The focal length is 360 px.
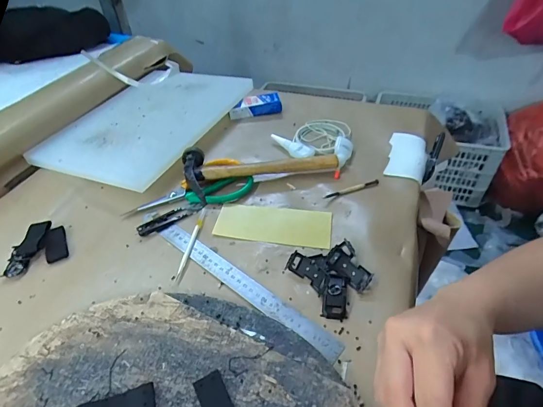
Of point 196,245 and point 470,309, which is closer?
point 470,309

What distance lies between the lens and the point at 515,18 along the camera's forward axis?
1.13 metres

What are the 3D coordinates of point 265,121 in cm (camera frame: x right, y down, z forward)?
(-1.2, -16.6, 73.5)

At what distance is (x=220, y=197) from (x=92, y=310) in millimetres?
225

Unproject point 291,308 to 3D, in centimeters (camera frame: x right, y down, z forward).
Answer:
(2.2, 11.6, 40.3)

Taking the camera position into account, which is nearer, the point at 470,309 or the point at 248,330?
the point at 470,309

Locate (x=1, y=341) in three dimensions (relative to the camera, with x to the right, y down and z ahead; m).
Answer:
(-0.295, 0.151, 0.398)

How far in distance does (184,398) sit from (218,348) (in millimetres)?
52

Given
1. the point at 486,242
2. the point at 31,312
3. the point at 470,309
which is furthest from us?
the point at 486,242

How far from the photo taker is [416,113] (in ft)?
2.52

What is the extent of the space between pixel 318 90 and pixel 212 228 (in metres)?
1.60

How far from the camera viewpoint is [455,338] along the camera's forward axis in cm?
23.0

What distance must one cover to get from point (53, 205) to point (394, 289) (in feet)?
1.66

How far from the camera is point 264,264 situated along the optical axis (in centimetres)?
45.4

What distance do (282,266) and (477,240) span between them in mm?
1221

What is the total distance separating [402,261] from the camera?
444mm

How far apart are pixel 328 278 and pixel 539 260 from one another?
0.20 m

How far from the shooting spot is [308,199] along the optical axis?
535mm

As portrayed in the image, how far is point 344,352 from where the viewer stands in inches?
14.43

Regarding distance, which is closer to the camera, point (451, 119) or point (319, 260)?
point (319, 260)

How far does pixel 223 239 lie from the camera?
1.600 feet

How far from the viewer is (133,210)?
1.771 feet

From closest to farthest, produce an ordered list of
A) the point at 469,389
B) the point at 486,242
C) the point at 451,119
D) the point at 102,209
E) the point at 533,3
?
1. the point at 469,389
2. the point at 102,209
3. the point at 533,3
4. the point at 486,242
5. the point at 451,119
